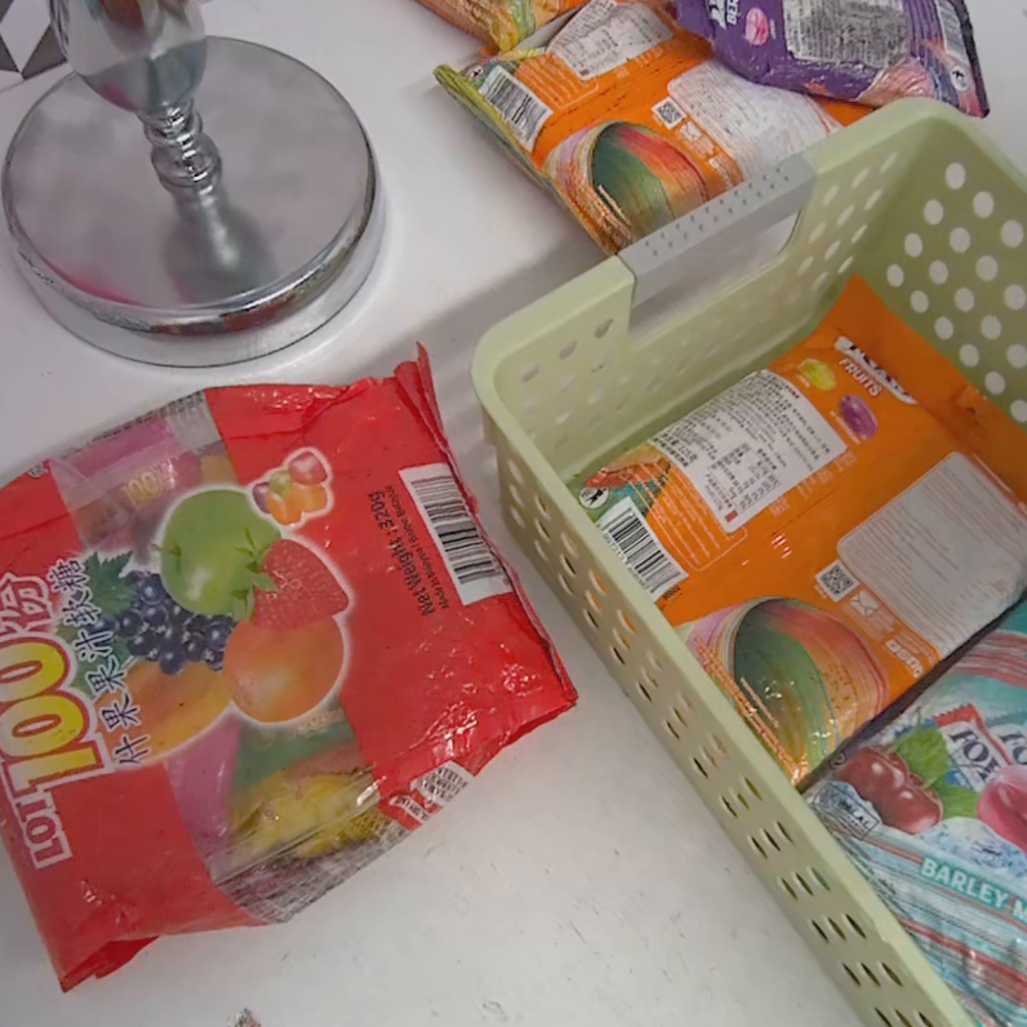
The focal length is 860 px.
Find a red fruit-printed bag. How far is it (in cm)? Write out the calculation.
Position in the image: (238, 644)
Opposite edges: (138, 418), (337, 882)
Size in the image = √((337 - 138)² + (882 - 418)²) = 505 px
Actual size ≈ 14.9 cm
Distance from the camera = focal length · actual size / size in the image = 860 · 14.9 / 505 = 25.4 cm
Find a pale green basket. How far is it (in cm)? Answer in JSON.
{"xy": [901, 204], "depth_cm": 34.1}
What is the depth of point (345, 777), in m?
0.246
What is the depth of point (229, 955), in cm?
27.6
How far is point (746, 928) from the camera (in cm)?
29.1
